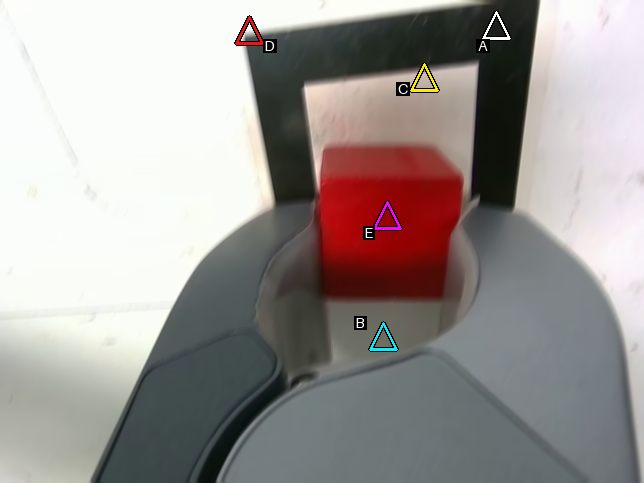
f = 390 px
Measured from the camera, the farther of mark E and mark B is mark B.
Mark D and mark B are 14.1 centimetres apart.
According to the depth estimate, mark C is 13.8 centimetres from the camera.
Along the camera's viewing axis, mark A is 12.9 centimetres out.
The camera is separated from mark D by 13.3 centimetres.
